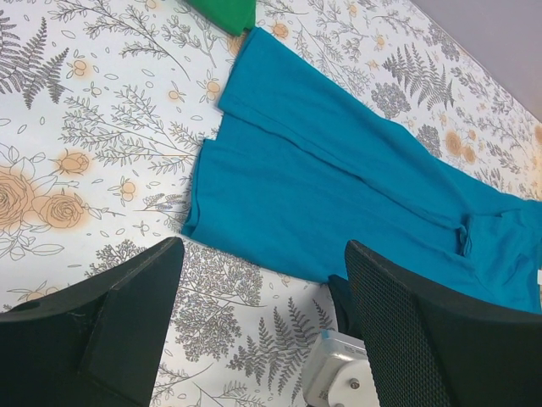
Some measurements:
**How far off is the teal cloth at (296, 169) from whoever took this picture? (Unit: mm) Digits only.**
359

